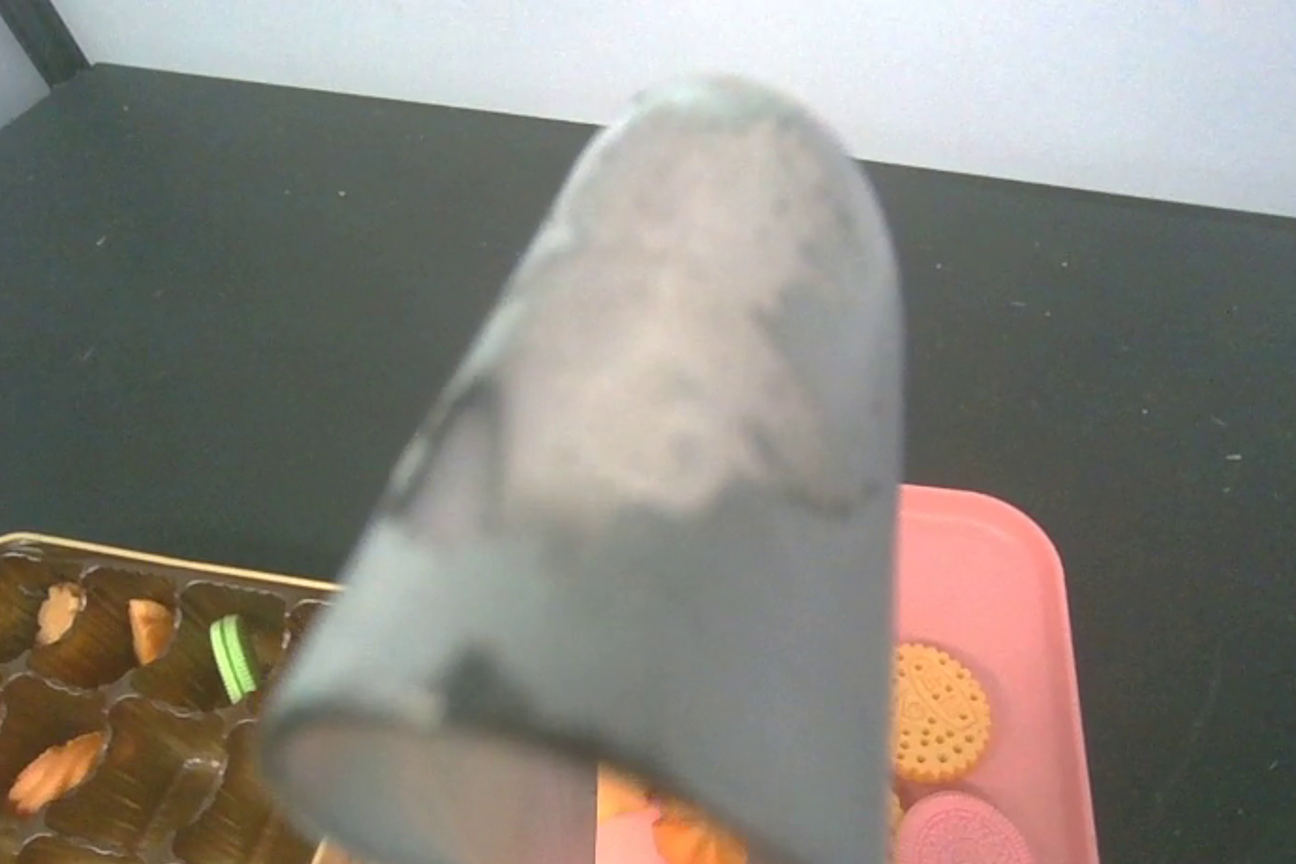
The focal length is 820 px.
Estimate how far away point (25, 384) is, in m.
0.434
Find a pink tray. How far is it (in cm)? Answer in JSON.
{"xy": [985, 605], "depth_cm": 30.8}
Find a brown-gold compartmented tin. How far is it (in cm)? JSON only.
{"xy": [61, 690], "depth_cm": 26.9}
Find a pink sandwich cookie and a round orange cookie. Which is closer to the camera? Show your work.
Pink sandwich cookie: at (962, 855), depth ≈ 24.7 cm
Round orange cookie: at (940, 699), depth ≈ 27.7 cm
Comparison: 24.7 < 27.7
Closer to the camera: pink sandwich cookie
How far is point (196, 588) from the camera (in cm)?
28.3
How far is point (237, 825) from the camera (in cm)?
25.6
